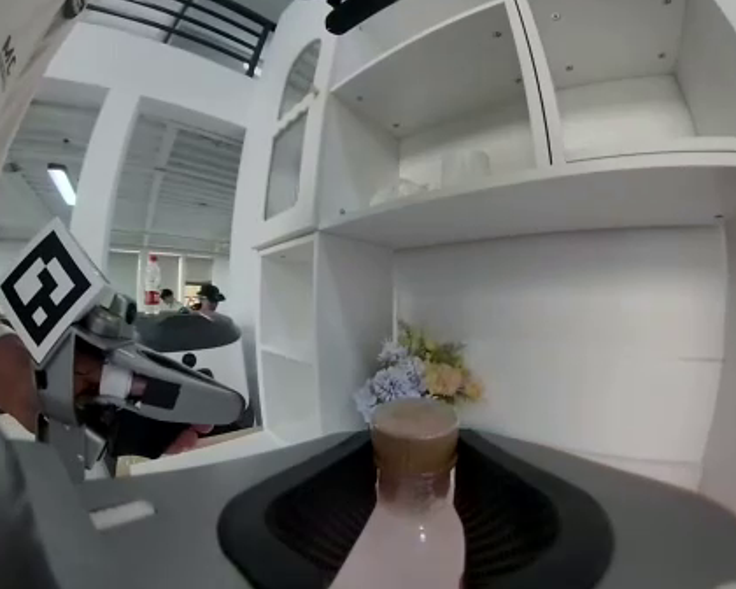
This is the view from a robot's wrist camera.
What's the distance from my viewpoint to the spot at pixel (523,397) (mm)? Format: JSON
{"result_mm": 521}

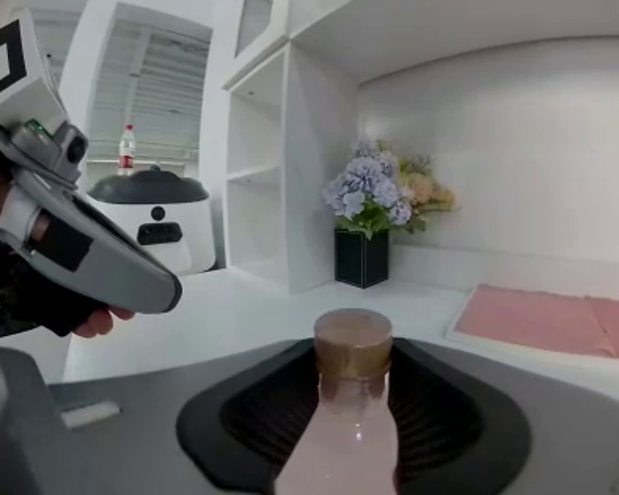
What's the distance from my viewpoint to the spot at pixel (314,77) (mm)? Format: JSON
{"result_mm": 489}

